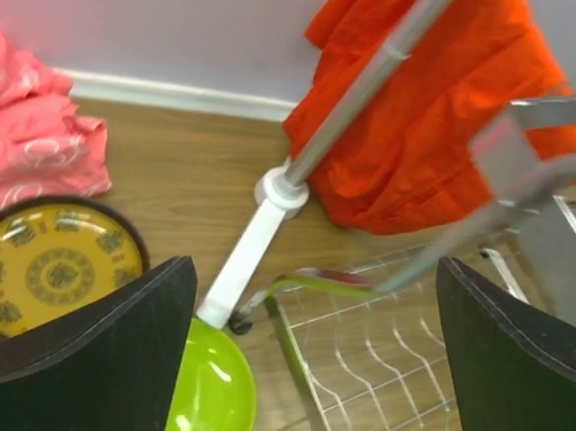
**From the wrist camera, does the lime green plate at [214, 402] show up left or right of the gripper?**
Pretty sure it's left.

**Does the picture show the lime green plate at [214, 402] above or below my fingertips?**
In the picture, the lime green plate at [214, 402] is below the fingertips.

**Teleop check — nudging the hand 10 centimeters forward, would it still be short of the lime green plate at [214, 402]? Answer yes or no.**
no

